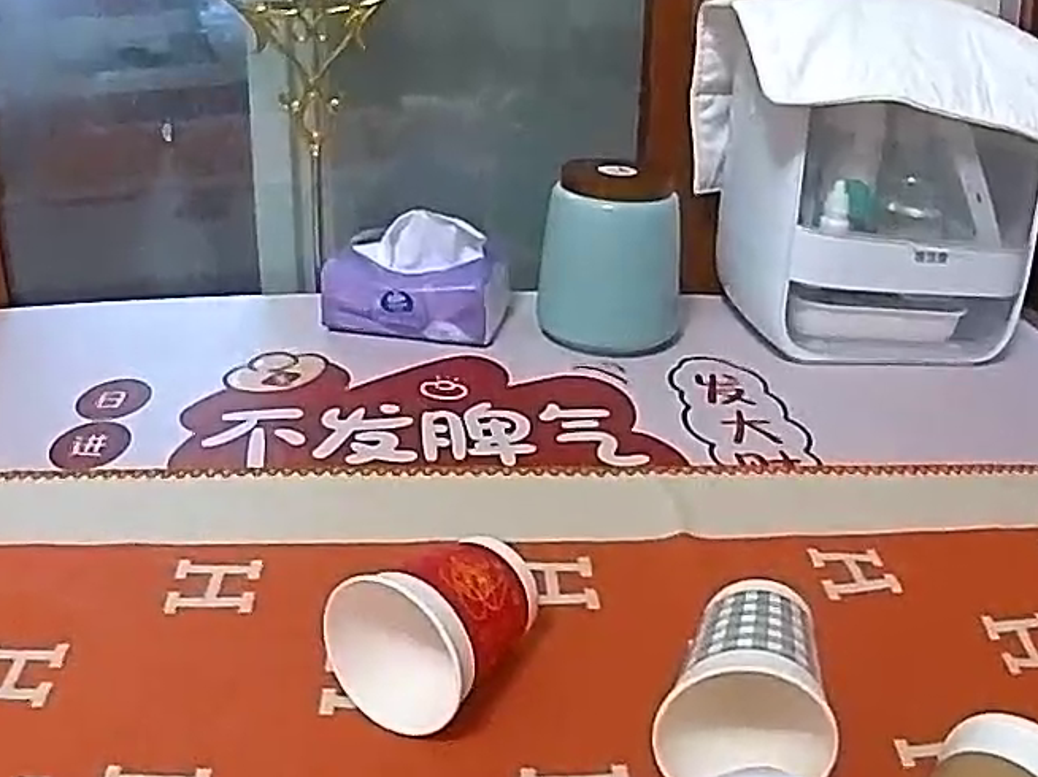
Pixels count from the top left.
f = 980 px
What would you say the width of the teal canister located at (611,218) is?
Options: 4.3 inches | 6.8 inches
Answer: 4.3 inches
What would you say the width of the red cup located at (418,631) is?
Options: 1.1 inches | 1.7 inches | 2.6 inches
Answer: 2.6 inches
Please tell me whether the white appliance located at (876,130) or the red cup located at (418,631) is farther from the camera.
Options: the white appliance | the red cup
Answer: the white appliance
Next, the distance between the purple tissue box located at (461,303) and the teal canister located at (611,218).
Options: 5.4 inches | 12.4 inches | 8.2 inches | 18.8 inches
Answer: 5.4 inches
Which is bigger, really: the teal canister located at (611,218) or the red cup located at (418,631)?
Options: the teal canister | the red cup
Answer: the teal canister
